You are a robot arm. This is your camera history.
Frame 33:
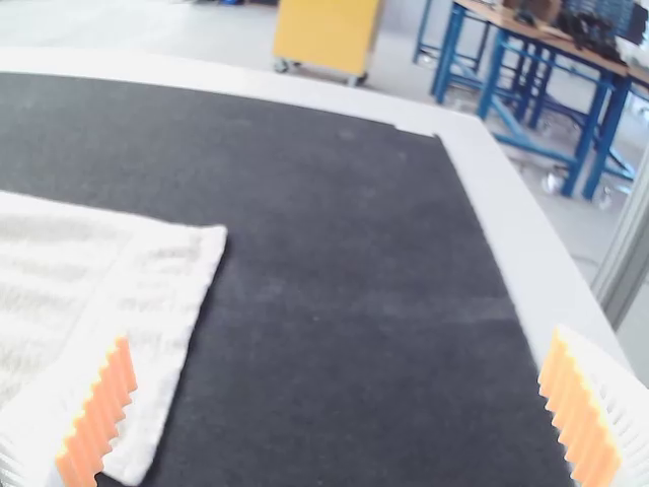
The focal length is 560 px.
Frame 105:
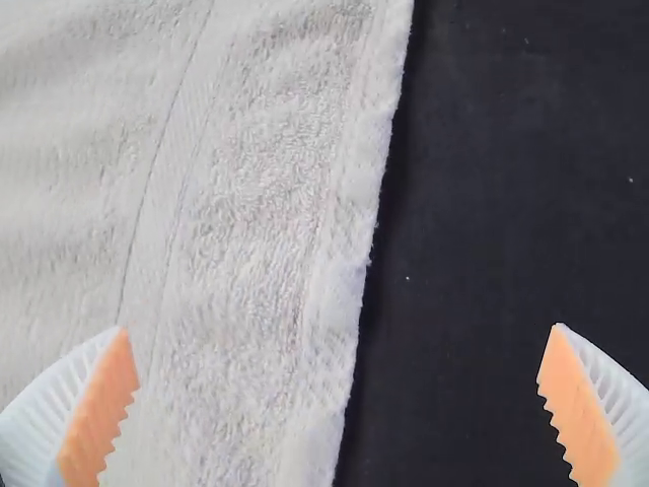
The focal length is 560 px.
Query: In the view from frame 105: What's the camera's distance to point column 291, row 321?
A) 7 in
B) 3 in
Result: A)
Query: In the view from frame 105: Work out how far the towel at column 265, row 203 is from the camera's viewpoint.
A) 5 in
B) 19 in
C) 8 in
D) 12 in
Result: C)
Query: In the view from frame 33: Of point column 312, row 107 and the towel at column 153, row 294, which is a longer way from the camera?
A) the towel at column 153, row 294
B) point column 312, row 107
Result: B)
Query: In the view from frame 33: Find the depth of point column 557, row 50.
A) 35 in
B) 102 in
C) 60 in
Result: B)
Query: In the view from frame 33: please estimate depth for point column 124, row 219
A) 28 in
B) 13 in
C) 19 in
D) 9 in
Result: C)
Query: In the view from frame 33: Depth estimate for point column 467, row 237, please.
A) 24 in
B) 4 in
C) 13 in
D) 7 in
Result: A)
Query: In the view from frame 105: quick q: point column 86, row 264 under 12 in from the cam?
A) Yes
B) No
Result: A)
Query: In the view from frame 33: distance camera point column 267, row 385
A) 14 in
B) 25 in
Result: A)
